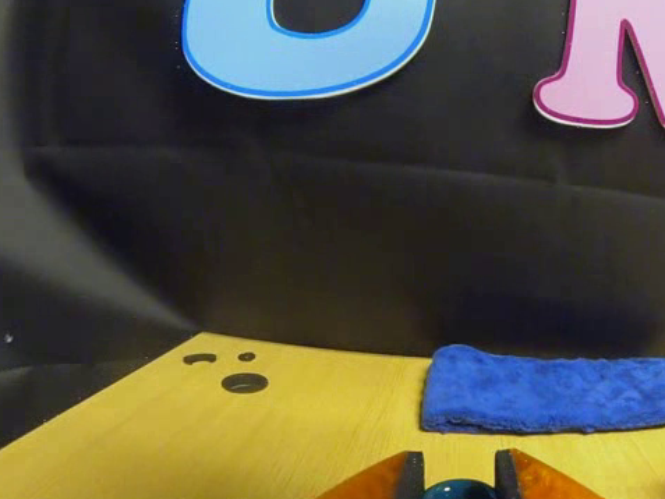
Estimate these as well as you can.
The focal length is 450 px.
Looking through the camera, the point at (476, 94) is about 40.5 centimeters away.
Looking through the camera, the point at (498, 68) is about 39.2 centimeters away.
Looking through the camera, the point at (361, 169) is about 46.0 centimeters away.
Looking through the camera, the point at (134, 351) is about 63.6 centimeters away.
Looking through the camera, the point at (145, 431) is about 36.9 centimeters away.
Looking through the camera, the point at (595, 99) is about 36.9 centimeters away.
